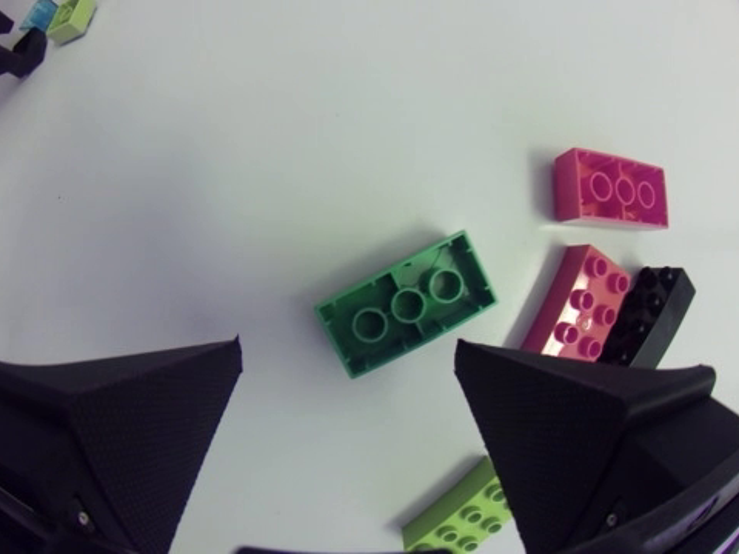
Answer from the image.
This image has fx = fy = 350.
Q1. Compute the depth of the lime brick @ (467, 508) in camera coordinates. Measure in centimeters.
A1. The lime brick @ (467, 508) sits about 13.5 centimeters away.

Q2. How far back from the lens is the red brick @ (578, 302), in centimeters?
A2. Estimated at 12.9 centimeters.

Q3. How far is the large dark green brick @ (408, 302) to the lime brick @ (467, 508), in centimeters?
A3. roughly 10.5 centimeters

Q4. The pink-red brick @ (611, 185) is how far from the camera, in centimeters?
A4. It's 13.1 centimeters away.

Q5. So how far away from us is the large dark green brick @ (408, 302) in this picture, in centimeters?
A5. 13.9 centimeters or so.

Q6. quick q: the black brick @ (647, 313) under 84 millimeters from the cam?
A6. Nope.

